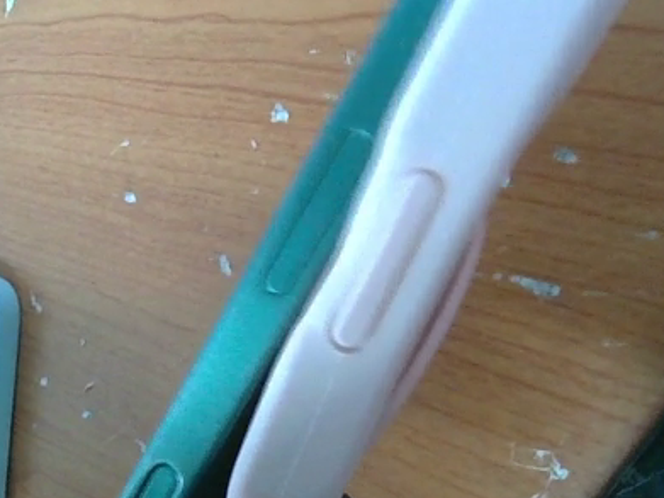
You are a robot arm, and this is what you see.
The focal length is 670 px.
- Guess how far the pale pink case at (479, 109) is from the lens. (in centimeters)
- 6.0 cm.
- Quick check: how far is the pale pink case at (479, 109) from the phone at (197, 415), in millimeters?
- 41 mm.
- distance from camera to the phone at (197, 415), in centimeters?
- 7.0 cm.
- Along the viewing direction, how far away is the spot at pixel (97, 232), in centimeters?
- 23.0 cm.
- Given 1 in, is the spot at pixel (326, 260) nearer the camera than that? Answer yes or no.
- No.
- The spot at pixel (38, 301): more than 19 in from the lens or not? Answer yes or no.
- No.
